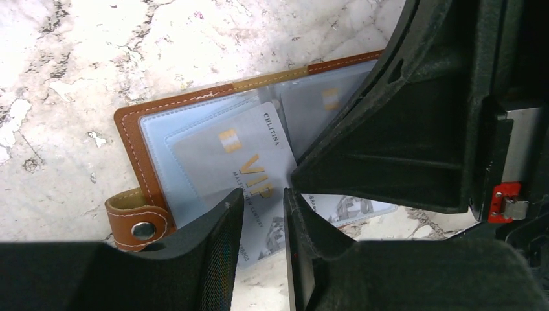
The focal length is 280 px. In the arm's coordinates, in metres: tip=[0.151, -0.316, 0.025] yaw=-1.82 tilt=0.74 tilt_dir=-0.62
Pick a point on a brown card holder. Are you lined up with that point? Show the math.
Brown card holder: pixel (133, 146)
Where the gripper would land if lowered straight down: (260, 191)
Error right in the picture ≈ -0.062 m
Error up in the picture ≈ 0.026 m
Picture right, in the arm's axes = (cos(yaw), sin(yaw)) = (cos(-1.82), sin(-1.82)) = (-0.247, -0.969)
Picture up, in the arm's axes = (-sin(yaw), cos(yaw)) = (0.969, -0.247)
Move = error right × picture right + error up × picture up = -0.062 × (-0.247, -0.969) + 0.026 × (0.969, -0.247) = (0.041, 0.054) m
Goal = tip + move = (0.151, -0.316) + (0.041, 0.054) = (0.192, -0.262) m
Distance to move = √(0.041² + 0.054²) = 0.068 m
Lined up (within 0.02 m)? 0.068 ≥ 0.02, so no
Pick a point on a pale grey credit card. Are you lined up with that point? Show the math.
Pale grey credit card: pixel (239, 162)
Where the gripper would land if lowered straight down: (260, 191)
Error right in the picture ≈ -0.011 m
Error up in the picture ≈ 0.017 m
Picture right, in the arm's axes = (cos(yaw), sin(yaw)) = (cos(-1.82), sin(-1.82)) = (-0.247, -0.969)
Picture up, in the arm's axes = (-sin(yaw), cos(yaw)) = (0.969, -0.247)
Move = error right × picture right + error up × picture up = -0.011 × (-0.247, -0.969) + 0.017 × (0.969, -0.247) = (0.019, 0.006) m
Goal = tip + move = (0.151, -0.316) + (0.019, 0.006) = (0.170, -0.310) m
Distance to move = √(0.019² + 0.006²) = 0.01992 m
Lined up (within 0.02 m)? 0.01992 < 0.02, so yes
